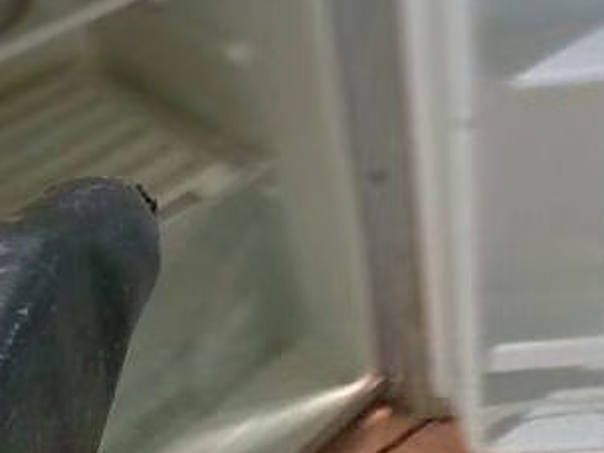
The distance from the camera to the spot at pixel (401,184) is 22.3 inches.
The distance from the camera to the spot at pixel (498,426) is 24.9 inches.
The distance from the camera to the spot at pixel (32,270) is 2.8 inches.
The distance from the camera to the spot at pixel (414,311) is 25.8 inches.
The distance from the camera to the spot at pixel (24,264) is 2.9 inches.
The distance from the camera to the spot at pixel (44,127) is 27.6 inches.
